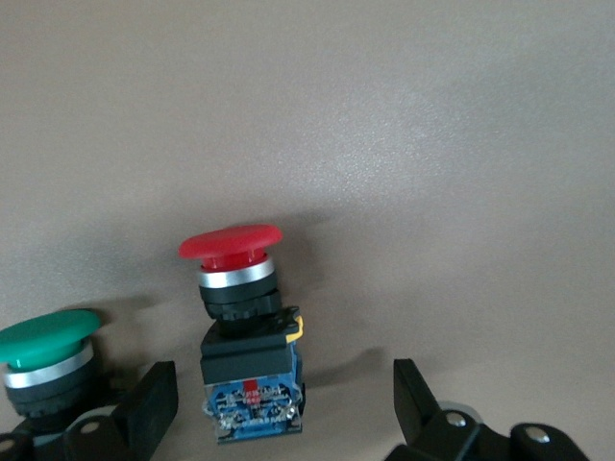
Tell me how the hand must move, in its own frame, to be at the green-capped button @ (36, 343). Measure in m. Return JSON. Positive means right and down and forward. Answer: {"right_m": -0.089, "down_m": -0.022, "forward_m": -0.026}
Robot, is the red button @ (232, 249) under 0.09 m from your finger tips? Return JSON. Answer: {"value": true}
